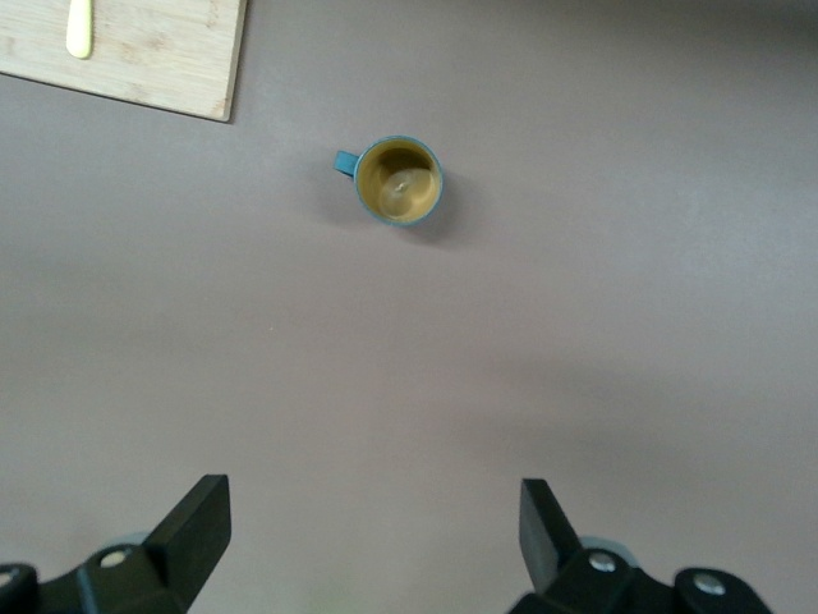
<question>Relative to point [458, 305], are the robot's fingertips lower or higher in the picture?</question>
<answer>lower</answer>
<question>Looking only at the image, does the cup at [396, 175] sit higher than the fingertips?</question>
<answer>yes</answer>
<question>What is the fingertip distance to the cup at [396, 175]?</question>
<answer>approx 0.417 meters</answer>
